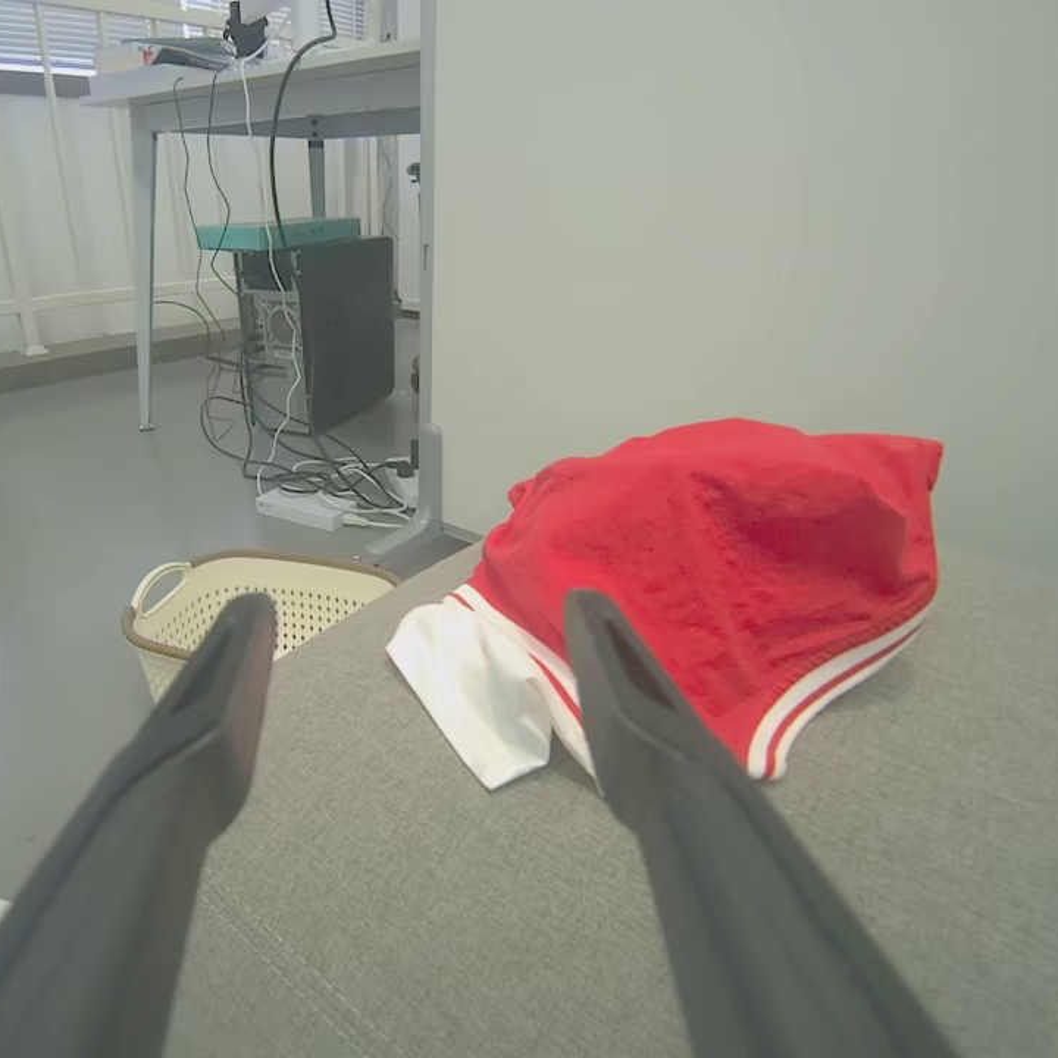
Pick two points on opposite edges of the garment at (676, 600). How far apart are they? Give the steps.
Actual size ≈ 21.6 cm
Opposite edges: (419, 609), (933, 593)
Apparent size = √((933 - 419)² + (609 - 593)²) = 514 px
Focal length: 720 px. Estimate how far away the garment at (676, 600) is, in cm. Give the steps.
Distance from the camera = focal length · actual size / apparent size = 720 · 21.6 / 514 = 30.3 cm
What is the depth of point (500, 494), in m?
1.031
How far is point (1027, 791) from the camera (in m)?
0.248
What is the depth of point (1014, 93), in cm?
55.5
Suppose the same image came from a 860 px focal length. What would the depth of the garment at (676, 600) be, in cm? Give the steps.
Distance from the camera = focal length · actual size / apparent size = 860 · 21.6 / 514 = 36.1 cm
